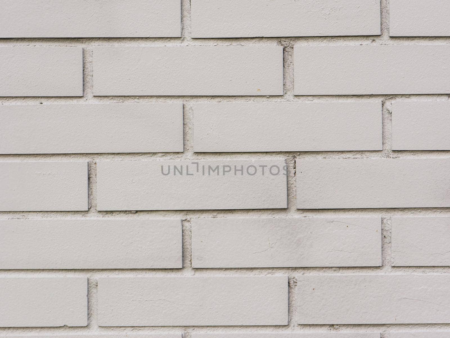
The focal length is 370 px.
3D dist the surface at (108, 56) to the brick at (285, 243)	337 millimetres.
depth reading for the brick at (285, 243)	490 millimetres.
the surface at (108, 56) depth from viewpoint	487 millimetres.
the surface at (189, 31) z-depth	489 millimetres.
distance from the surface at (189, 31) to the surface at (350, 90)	225 millimetres.
